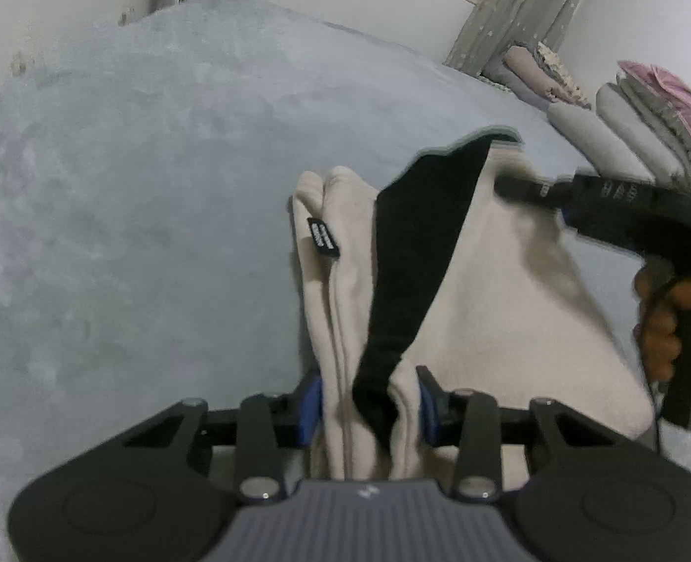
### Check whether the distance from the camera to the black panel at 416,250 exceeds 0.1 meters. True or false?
True.

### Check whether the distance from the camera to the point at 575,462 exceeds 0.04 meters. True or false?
True.

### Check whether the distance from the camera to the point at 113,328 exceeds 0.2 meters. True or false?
False.

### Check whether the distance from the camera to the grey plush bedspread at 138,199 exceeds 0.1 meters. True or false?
True.

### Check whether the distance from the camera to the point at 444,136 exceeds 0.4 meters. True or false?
True.

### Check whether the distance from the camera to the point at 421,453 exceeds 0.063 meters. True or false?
True.

